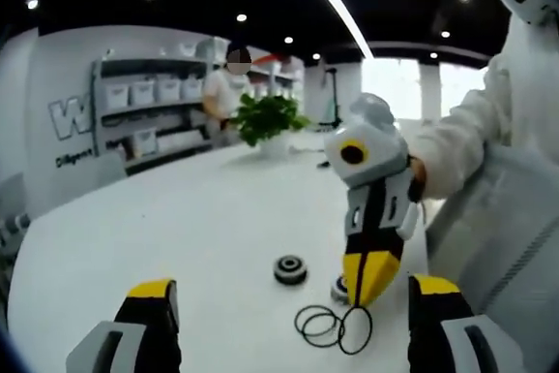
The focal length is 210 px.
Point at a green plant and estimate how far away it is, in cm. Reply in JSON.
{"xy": [260, 119], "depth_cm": 82.8}
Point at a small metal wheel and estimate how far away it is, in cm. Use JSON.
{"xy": [290, 267], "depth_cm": 23.7}
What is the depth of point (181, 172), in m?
0.79
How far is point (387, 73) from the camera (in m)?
4.08
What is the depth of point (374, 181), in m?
0.21
